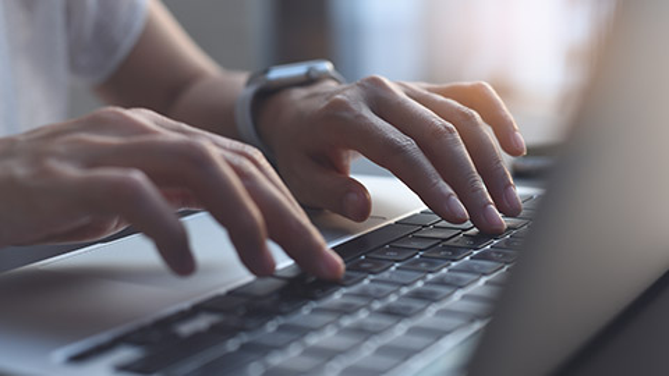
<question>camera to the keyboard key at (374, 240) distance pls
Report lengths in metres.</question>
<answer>Its depth is about 0.718 meters.</answer>
